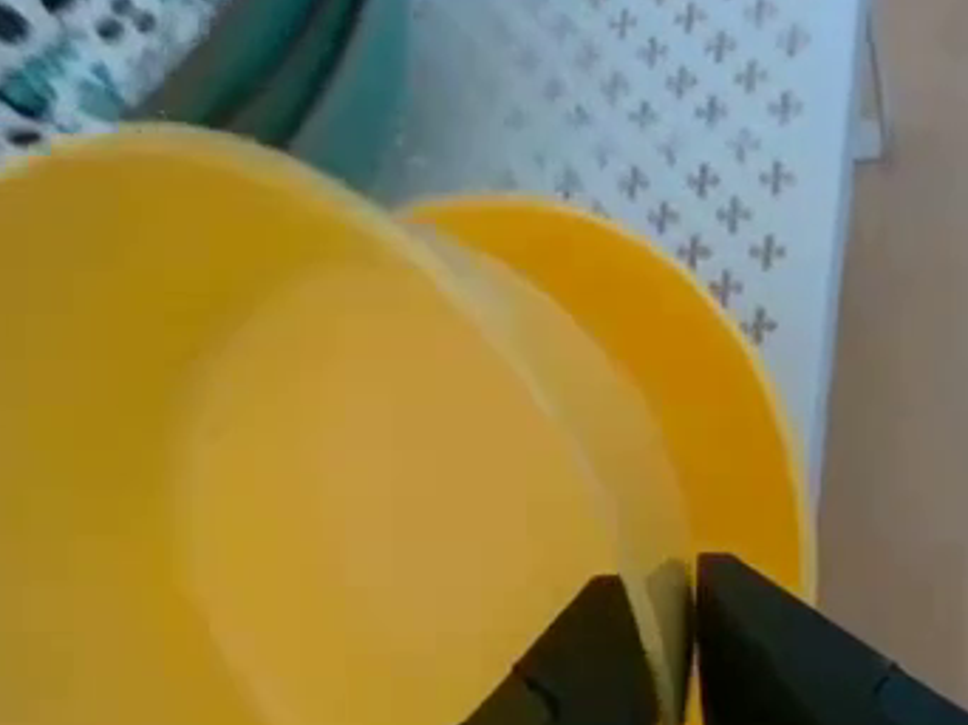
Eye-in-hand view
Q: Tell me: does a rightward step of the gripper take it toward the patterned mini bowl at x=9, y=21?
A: no
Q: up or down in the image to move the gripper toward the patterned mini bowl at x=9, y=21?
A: up
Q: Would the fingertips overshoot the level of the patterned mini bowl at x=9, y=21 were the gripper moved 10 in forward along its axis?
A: yes
